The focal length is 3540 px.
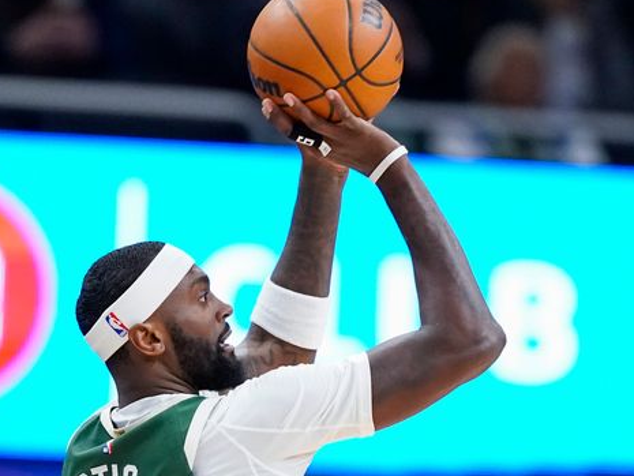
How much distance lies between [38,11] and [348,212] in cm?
266

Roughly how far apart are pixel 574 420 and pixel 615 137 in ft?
5.17

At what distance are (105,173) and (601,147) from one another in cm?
295

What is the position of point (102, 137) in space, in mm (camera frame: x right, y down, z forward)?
(-1041, -491, 17222)

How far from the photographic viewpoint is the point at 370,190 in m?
17.4

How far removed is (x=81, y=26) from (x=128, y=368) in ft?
34.7

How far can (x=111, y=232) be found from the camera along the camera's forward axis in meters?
17.2

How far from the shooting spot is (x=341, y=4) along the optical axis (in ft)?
27.9

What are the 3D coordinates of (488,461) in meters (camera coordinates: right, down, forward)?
(0.87, 1.13, 17.93)

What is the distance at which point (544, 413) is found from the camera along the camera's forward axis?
18.0 metres

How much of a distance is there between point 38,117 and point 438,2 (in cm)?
375

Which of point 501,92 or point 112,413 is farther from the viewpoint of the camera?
point 501,92

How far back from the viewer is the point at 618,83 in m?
20.5

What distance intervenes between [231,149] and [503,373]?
1.83 m

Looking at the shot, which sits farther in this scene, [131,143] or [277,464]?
[131,143]

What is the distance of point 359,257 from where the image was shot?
1759 cm

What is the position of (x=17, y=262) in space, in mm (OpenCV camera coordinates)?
(-1447, 118, 17077)

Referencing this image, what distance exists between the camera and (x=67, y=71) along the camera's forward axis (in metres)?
18.8

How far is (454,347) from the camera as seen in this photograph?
7530mm

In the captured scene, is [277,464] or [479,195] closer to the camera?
[277,464]

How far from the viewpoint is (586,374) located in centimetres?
1806
